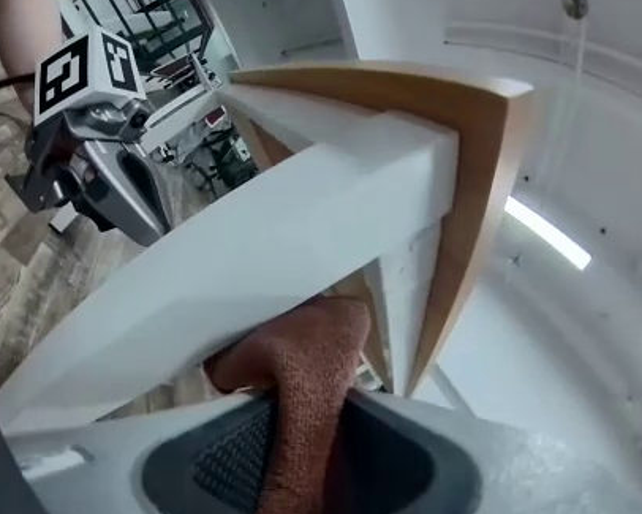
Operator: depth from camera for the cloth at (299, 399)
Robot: About 88 millimetres.
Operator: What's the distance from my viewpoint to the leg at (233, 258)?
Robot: 88 millimetres from the camera.
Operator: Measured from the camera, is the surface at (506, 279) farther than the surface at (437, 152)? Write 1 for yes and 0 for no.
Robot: 1
